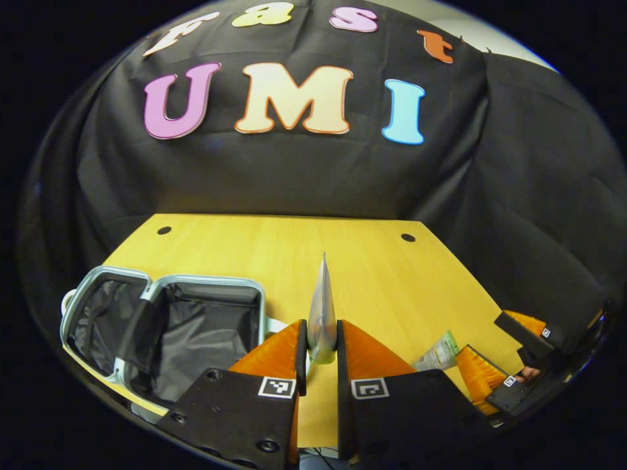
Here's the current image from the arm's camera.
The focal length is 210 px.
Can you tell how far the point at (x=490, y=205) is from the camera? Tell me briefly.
From the lens, the point at (x=490, y=205) is about 57.5cm away.
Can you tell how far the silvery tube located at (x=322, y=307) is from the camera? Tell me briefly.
From the lens, the silvery tube located at (x=322, y=307) is about 9.9cm away.
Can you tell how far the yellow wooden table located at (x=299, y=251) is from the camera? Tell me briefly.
From the lens, the yellow wooden table located at (x=299, y=251) is about 52.8cm away.
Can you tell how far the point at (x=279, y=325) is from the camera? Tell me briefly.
From the lens, the point at (x=279, y=325) is about 30.1cm away.
